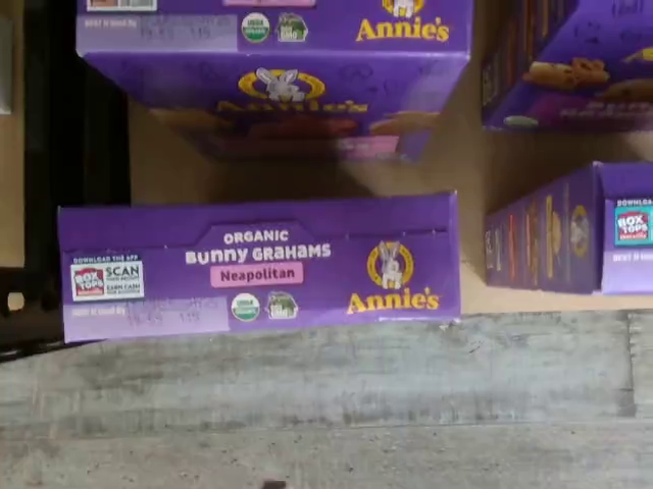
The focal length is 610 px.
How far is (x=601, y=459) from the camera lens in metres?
0.46

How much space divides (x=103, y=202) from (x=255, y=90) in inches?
6.52

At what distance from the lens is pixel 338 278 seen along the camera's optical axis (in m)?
0.21

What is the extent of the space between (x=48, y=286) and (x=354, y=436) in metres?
0.26

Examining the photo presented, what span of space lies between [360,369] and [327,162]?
0.555ft

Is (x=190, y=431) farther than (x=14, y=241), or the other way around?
(x=190, y=431)

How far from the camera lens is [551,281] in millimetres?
260

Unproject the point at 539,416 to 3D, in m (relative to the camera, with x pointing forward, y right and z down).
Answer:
(0.464, 0.153, 0.120)

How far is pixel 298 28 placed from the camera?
209 millimetres

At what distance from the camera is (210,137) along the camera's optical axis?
1.078 feet

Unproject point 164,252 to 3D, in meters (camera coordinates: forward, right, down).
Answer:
(0.210, -0.058, -0.001)

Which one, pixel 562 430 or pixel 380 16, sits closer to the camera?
pixel 380 16

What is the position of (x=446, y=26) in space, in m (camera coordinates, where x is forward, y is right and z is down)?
(0.210, 0.038, -0.078)

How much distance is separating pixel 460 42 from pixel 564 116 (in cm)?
17.6

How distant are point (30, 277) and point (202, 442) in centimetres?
22.6

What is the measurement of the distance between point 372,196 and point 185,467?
0.845ft

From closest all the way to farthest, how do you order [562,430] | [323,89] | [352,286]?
[352,286] → [323,89] → [562,430]

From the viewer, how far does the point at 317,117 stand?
284 mm

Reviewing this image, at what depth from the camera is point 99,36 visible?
0.21m

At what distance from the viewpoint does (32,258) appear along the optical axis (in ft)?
1.15

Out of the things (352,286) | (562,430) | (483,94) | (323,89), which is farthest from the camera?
(562,430)

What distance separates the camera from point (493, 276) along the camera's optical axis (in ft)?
1.26
